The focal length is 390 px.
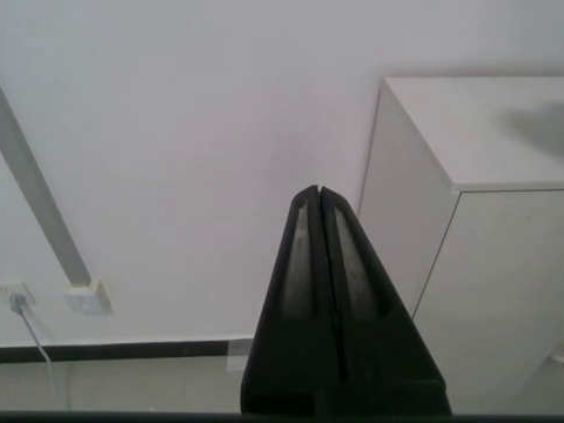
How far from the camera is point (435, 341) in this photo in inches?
23.03

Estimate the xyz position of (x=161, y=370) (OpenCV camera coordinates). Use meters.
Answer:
(-0.349, 0.461, 1.106)

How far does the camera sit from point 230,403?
1010 mm

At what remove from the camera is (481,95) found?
0.557 meters

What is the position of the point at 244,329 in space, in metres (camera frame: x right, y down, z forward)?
(-0.105, 0.332, 1.078)

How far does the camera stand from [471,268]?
469 mm

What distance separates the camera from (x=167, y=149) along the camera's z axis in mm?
698

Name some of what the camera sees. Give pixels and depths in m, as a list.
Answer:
- door [524, 293]: 0.521 m

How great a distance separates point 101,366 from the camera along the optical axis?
111.2cm

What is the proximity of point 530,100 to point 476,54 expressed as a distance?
129mm

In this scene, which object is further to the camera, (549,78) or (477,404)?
(477,404)

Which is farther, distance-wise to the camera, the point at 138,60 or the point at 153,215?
the point at 153,215

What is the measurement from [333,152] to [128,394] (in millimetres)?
879

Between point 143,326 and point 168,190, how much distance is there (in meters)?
0.481

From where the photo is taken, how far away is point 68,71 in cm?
60.2

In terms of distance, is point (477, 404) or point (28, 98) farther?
point (477, 404)

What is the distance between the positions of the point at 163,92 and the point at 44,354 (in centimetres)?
82.6

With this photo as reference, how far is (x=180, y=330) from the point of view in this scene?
1.066 meters
